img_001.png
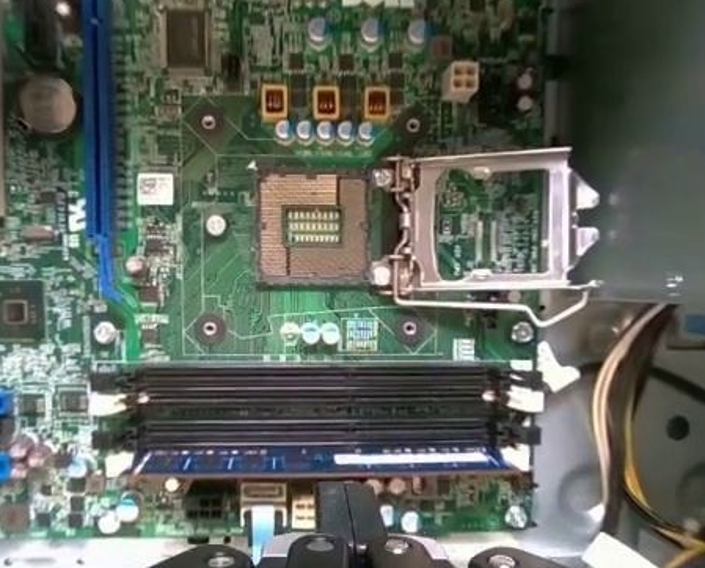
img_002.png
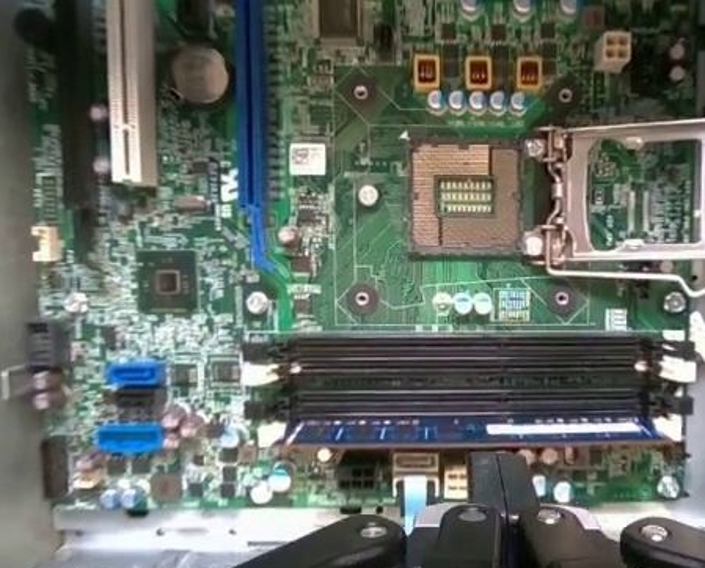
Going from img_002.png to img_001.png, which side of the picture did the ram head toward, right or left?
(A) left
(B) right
(A)
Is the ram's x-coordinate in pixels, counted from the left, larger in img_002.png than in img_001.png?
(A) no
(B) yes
(B)
